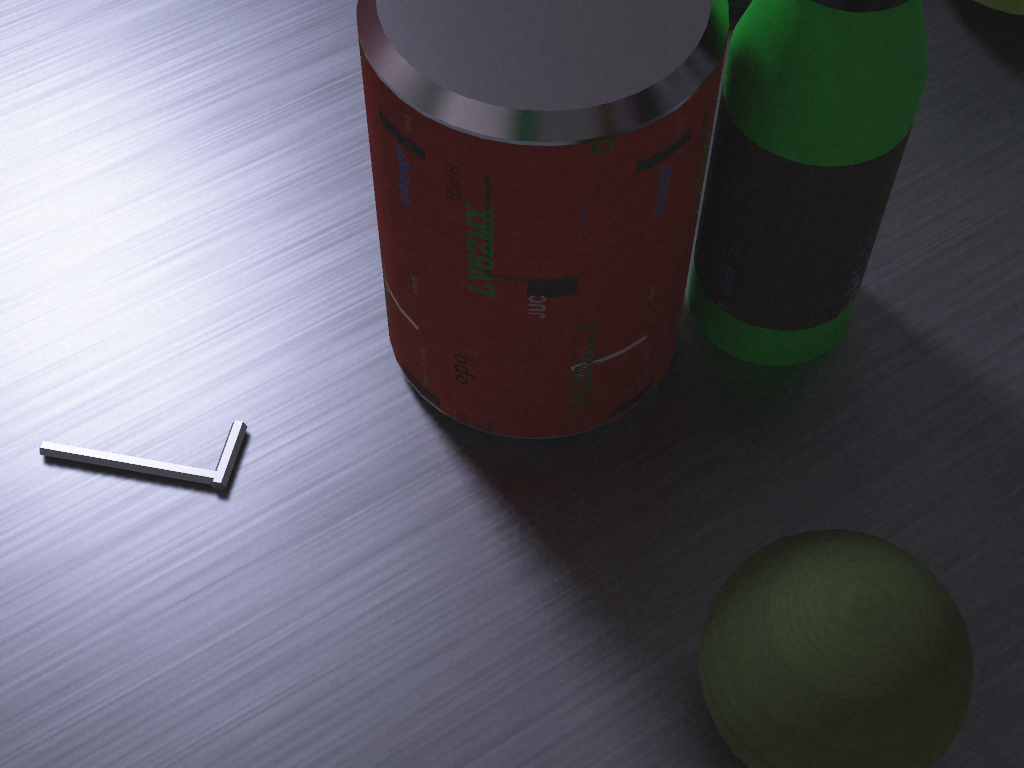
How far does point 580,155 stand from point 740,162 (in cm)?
6.2

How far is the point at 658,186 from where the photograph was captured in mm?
293

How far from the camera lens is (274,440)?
1.179ft

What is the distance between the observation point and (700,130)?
294 mm

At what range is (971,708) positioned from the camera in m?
0.321

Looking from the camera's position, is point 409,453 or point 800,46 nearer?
point 800,46

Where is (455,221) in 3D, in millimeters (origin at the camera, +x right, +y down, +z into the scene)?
(-11, -33, 296)

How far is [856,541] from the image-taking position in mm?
290

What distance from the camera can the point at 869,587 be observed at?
0.278 m

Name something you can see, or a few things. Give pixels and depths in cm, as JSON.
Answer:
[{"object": "hex key", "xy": [156, 466], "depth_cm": 35.1}, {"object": "can", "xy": [538, 197], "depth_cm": 28.4}]

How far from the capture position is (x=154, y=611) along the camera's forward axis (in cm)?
33.3

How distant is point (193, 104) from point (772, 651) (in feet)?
0.795

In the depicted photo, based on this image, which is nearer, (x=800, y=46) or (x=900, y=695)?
(x=900, y=695)

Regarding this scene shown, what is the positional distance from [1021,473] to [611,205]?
0.135 meters

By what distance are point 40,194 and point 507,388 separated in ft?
0.505

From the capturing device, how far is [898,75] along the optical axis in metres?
0.300

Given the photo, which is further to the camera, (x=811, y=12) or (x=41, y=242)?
(x=41, y=242)

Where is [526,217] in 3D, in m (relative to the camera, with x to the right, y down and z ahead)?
(0.003, -0.033, 0.289)
